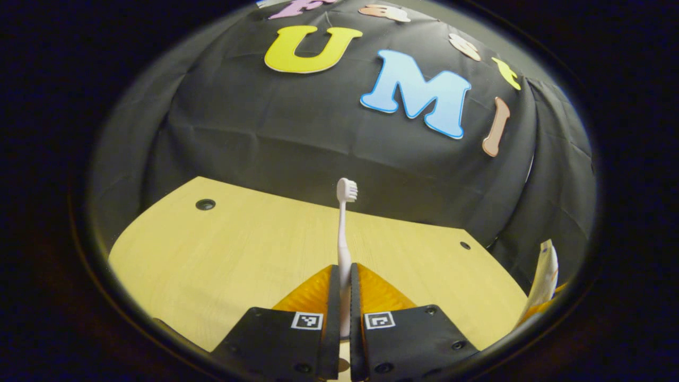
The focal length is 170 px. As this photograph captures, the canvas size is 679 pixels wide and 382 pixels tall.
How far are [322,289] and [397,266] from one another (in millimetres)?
293

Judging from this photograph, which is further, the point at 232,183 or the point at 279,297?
the point at 232,183

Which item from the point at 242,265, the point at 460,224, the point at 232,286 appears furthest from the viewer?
the point at 460,224

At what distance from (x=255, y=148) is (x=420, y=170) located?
20.31 inches

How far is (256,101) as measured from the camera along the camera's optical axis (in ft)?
1.22

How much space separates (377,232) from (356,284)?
36.6cm

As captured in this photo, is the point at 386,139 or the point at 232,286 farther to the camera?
the point at 386,139

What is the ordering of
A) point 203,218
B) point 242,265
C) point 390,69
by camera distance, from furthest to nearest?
point 390,69 → point 203,218 → point 242,265

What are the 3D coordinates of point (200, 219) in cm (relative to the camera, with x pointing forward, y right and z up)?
(27.4, -30.6, -6.2)

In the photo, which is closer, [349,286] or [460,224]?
[349,286]

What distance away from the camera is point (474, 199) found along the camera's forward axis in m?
0.57

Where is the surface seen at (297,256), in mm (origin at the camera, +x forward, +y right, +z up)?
(287, -80, -129)

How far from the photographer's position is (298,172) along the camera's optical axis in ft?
1.54

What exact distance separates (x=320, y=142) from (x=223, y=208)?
0.32 m

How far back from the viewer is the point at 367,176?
19.64 inches

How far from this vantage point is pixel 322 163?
0.47 metres

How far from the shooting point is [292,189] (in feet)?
1.60

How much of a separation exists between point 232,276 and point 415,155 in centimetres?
58.3

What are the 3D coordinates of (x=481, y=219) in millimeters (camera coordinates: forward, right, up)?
(621, 701, -138)

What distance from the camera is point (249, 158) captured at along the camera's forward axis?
438 millimetres

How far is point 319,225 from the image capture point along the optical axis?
412mm

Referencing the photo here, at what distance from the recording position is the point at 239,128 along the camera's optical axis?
396 millimetres

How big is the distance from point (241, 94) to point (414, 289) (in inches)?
28.01
